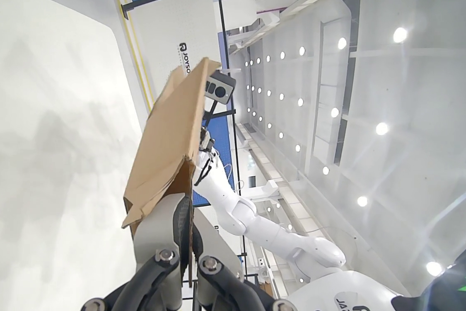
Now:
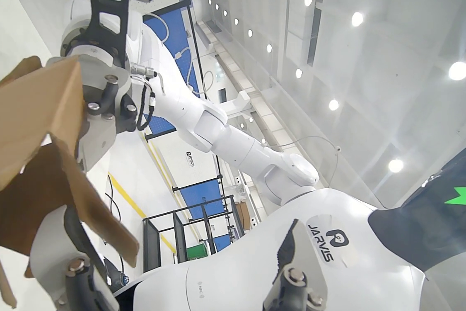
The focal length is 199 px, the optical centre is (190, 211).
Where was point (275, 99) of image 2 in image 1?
[303, 190]
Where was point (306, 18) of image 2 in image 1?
[333, 127]
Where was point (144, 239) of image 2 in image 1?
hidden
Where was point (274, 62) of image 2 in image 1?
[302, 159]
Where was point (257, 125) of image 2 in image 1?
[284, 211]
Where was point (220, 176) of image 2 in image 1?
[244, 254]
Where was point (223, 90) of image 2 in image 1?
[253, 177]
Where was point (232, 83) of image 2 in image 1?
[261, 172]
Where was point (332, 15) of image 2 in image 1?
[357, 126]
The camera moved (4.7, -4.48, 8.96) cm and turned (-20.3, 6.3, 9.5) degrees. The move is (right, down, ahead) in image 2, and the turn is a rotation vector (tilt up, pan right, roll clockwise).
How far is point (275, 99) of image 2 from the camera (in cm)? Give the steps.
Same point in image 1: (303, 190)
Lens distortion: small
With the camera's turn undone = (303, 190) rotated by (20.3, -6.3, -9.5) degrees = (276, 97)
Parallax in y = 97 - 99 = -2 px, too small to triangulate
Estimated depth ≈ 479.0 cm
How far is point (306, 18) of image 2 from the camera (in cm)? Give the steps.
Same point in image 1: (333, 127)
Lens distortion: too large to triangulate
Estimated depth ≈ 320.4 cm
